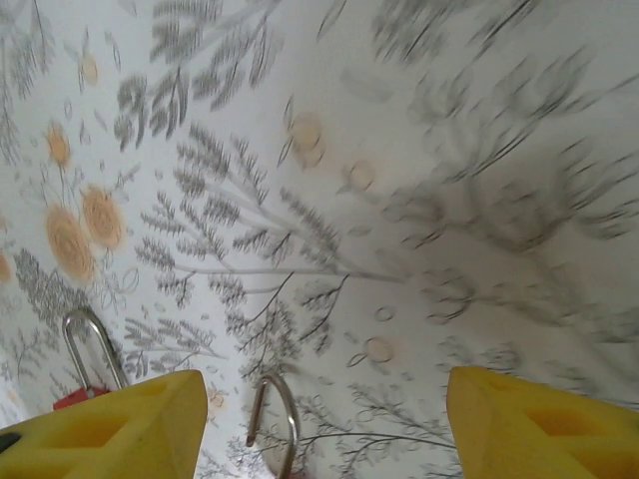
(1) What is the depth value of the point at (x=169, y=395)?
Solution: 3.0in
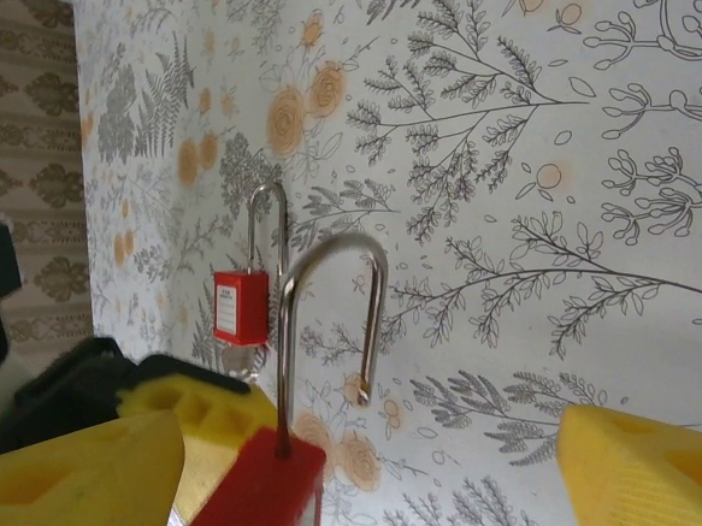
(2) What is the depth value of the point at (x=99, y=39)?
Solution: 22.9in
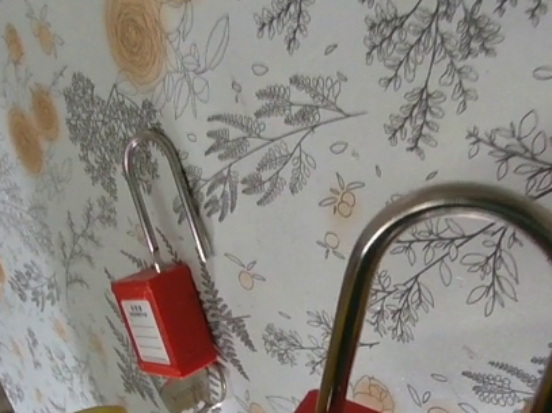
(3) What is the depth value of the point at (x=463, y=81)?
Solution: 4.8in
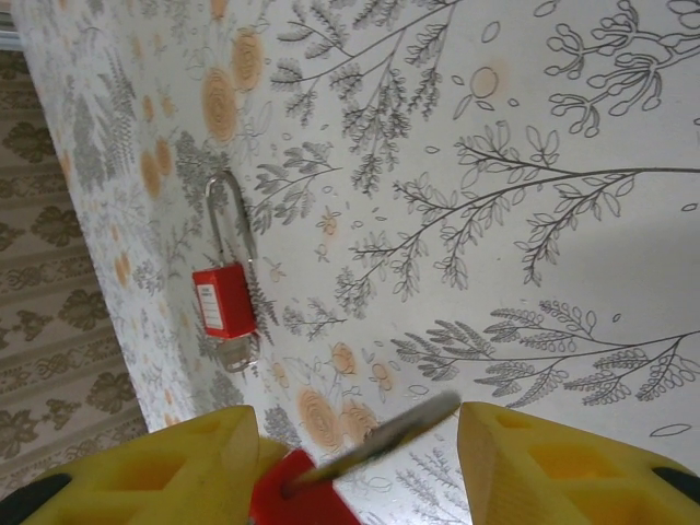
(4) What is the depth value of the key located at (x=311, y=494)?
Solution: 4.4in
